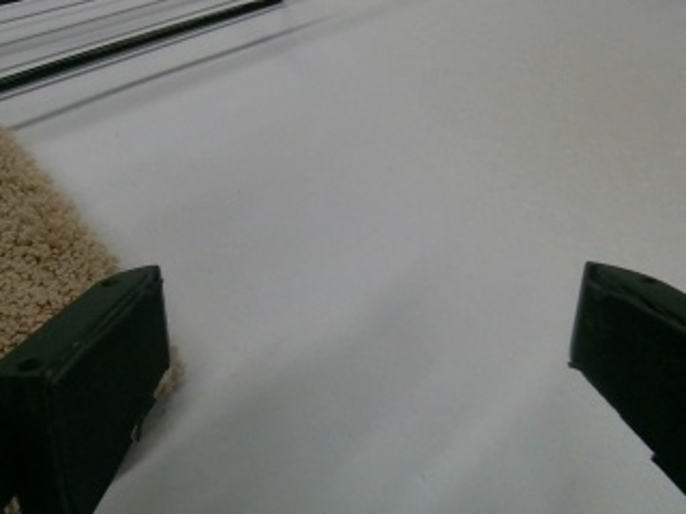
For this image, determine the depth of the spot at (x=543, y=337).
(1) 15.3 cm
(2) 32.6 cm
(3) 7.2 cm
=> 1
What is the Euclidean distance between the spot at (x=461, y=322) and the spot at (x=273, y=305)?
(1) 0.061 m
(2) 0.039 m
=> 1
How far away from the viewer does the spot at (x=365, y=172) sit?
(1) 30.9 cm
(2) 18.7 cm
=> 2
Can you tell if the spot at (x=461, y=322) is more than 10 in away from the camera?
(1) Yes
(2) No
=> 2
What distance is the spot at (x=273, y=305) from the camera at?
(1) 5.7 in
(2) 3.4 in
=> 1
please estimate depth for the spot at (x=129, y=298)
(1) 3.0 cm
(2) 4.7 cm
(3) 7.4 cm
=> 3
